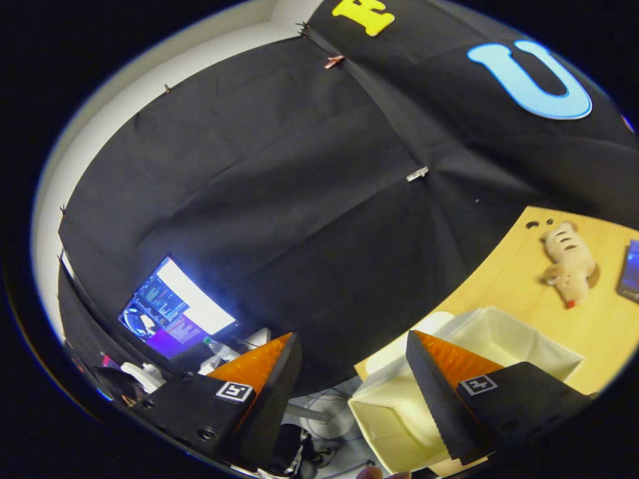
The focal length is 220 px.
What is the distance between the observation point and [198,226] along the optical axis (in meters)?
0.723

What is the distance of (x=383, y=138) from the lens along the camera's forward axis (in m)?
0.769

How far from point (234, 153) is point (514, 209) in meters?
1.084

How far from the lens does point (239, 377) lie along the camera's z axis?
0.079m

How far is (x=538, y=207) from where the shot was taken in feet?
1.471

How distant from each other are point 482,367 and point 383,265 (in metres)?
0.802

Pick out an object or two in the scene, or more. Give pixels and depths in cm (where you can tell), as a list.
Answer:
- counter [593, 319]
- storage box [506, 336]: 18.6 cm

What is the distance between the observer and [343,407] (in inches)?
36.21

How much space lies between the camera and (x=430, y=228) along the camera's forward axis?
2.752 feet

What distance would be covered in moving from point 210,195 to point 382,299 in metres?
0.834

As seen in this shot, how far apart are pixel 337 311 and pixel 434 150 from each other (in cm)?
86.3

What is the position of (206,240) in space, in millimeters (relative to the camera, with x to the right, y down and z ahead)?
(-419, 0, 731)

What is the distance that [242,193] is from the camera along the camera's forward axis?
733 mm

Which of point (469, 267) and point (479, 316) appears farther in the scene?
point (469, 267)

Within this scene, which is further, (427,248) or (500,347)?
(427,248)

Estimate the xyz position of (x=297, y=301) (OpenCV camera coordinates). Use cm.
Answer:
(-9.0, 27.4, 82.4)

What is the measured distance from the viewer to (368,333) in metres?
0.910

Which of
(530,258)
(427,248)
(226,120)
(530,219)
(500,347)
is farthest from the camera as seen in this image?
(427,248)
